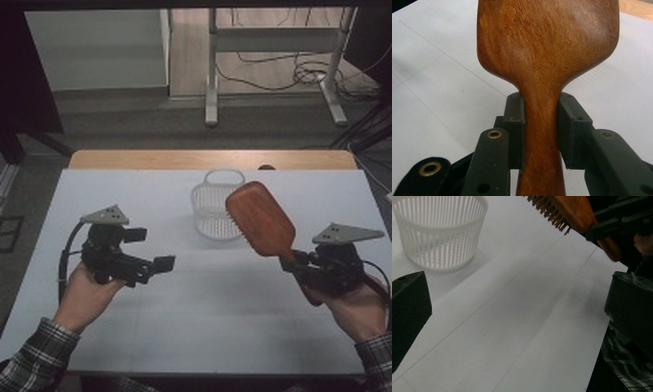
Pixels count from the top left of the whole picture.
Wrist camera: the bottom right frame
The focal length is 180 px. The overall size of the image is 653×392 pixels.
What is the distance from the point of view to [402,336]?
66 mm

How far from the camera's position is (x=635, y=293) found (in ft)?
0.250

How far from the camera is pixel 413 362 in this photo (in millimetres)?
200

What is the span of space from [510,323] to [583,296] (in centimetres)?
19.0

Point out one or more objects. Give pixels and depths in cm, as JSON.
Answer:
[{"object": "basket", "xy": [438, 233], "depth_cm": 22.0}]

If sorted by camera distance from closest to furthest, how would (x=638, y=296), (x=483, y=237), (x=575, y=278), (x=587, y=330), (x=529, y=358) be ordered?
(x=638, y=296) < (x=529, y=358) < (x=587, y=330) < (x=483, y=237) < (x=575, y=278)

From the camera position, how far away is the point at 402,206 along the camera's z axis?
24.2 centimetres

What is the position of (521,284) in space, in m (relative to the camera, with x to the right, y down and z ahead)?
(-0.003, -0.018, 0.341)

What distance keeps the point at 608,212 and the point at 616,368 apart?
0.830 ft

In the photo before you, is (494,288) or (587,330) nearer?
(494,288)

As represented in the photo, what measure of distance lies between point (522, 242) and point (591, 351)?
10.72 inches

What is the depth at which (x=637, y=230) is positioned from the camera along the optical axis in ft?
0.802

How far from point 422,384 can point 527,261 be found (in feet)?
0.950

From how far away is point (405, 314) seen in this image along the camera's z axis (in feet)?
0.218

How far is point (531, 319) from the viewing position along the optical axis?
0.304 m

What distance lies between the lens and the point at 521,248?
40.4cm

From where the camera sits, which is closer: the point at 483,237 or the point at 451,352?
the point at 451,352

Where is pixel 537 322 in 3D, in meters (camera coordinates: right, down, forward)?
(0.025, 0.048, 0.307)
